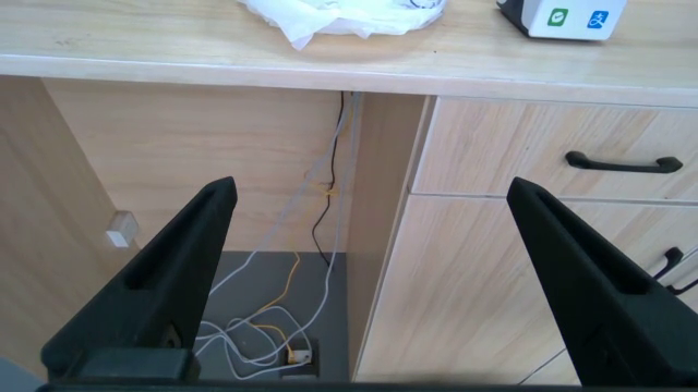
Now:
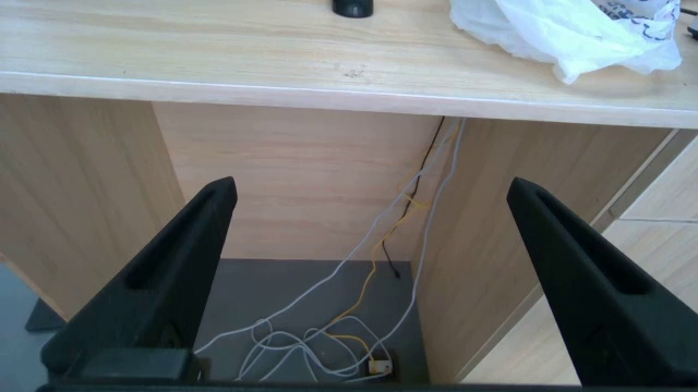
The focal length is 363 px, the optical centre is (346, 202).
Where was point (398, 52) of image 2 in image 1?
[143, 22]
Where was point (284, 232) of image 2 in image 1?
hidden
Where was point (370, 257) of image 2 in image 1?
[304, 248]
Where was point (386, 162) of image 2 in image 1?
[297, 151]
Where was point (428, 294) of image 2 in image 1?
[349, 284]
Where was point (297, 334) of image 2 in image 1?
[219, 324]
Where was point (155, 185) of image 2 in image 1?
[58, 173]
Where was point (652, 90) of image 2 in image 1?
[389, 55]
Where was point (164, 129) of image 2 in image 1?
[68, 117]
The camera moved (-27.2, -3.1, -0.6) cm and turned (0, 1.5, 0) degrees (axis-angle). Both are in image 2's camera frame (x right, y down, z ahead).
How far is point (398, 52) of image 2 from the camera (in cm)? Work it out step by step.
Match in image 1: (143, 22)
Lens distortion: small
Without the rotation = (143, 22) rotated by (0, -1.5, 0) degrees = (130, 19)
Shift in x = 130 - 398 = -268 px
Pixels from centre = 130 - 346 = -216 px
Depth = (focal length * move right - pixels from centre * move ahead) / shift = (363 * (-27.2) - (-216) * (-0.6)) / (-268) = (-9873.6 - 129.6) / (-268) = -10003.2 / (-268) = 37.3 cm
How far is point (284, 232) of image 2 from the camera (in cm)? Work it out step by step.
Match in image 1: hidden, so can't triangulate
Estimated depth: about 119.7 cm
